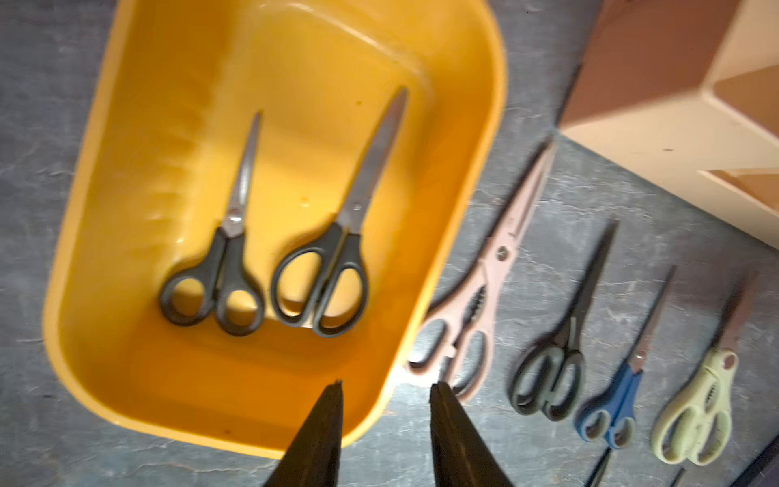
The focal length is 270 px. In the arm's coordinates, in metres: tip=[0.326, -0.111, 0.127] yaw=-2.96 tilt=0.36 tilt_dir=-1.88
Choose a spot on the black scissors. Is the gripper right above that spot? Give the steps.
Black scissors: at (556, 356)
Going straight down, the gripper lands at: (361, 292)
Error right in the image ≈ 0.164 m
Error up in the image ≈ -0.063 m
Image right, in the arm's axes = (cos(yaw), sin(yaw)) = (cos(-2.96), sin(-2.96)) = (-0.984, -0.181)
Image up, in the arm's axes = (-sin(yaw), cos(yaw)) = (0.181, -0.984)
Move = error right × image right + error up × image up = 0.164 × (-0.984, -0.181) + (-0.063) × (0.181, -0.984) = (-0.173, 0.032) m
New position = tip + move = (0.326, -0.111) + (-0.173, 0.032) = (0.153, -0.079) m
Distance to move = √((-0.173)² + 0.032²) = 0.176 m
Lined up (within 0.02 m)? 0.176 ≥ 0.02, so no
